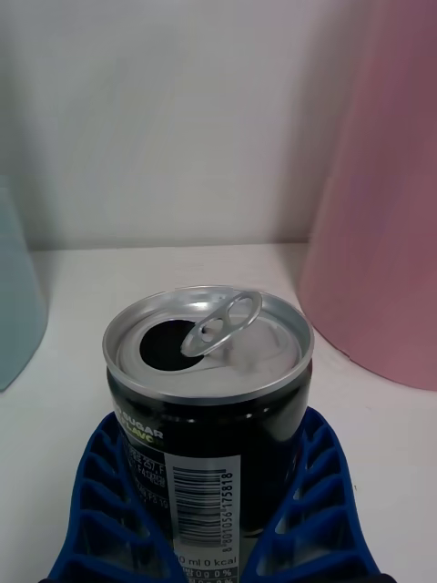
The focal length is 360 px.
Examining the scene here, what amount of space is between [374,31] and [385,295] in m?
0.12

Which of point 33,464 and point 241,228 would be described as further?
point 241,228

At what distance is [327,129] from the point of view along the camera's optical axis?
0.794 feet

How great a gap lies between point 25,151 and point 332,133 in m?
0.21

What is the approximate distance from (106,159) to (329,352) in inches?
7.73

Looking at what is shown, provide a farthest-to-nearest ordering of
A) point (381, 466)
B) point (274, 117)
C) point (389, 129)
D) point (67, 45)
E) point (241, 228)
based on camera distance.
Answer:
point (241, 228), point (274, 117), point (67, 45), point (381, 466), point (389, 129)

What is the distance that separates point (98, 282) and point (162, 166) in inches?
3.75

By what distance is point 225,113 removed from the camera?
229mm

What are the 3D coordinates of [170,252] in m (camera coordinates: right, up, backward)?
(-0.038, 0.033, -0.292)

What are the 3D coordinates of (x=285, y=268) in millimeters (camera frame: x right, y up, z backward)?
(55, 20, -287)

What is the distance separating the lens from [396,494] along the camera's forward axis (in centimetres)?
16.7

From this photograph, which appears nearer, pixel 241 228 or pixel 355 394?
pixel 355 394

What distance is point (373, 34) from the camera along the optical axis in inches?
6.13

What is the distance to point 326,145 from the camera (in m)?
0.25

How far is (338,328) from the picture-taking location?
0.724 ft

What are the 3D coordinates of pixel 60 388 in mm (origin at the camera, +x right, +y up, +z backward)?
(-86, -52, -196)

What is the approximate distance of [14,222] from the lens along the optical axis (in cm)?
17.7

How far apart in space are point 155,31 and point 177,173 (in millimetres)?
84

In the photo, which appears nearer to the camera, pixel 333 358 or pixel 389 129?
pixel 389 129

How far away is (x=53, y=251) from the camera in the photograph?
0.942 ft

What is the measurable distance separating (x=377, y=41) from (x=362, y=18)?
2.73 inches

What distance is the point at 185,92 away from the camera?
219 mm

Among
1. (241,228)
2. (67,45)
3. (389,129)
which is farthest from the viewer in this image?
(241,228)
